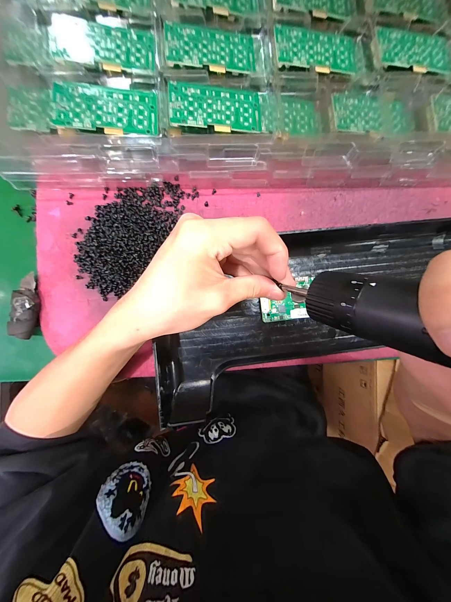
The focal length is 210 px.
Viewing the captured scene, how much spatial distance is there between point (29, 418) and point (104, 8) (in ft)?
1.365

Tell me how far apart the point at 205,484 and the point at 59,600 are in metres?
0.138

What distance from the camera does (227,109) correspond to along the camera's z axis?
22.2 cm

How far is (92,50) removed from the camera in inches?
8.41

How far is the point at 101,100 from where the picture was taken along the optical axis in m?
0.210

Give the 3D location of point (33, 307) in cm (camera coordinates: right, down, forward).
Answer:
(-21.3, 0.8, 23.6)

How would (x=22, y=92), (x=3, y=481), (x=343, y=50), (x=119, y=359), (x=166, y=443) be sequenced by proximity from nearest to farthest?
(x=119, y=359) → (x=3, y=481) → (x=22, y=92) → (x=343, y=50) → (x=166, y=443)

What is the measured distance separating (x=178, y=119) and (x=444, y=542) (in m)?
0.451

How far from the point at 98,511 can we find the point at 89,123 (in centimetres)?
36.1

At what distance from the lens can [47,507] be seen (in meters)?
0.172

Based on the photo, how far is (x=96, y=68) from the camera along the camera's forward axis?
0.700ft

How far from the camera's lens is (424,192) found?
29.0 cm

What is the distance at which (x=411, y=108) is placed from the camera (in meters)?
0.263

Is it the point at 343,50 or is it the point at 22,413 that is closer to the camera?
the point at 22,413

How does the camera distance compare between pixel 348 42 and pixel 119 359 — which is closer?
pixel 119 359

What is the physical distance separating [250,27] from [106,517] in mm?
518

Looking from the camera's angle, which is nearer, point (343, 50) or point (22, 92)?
point (22, 92)

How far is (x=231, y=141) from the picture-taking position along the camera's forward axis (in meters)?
0.226

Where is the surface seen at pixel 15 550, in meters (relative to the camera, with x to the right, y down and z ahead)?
(-0.150, 0.178, 0.152)

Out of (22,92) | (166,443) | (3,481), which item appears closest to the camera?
(3,481)

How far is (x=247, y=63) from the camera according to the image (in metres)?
0.232

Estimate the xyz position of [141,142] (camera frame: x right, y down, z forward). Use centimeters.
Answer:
(-8.5, -16.0, 21.5)

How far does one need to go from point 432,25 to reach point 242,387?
0.577m
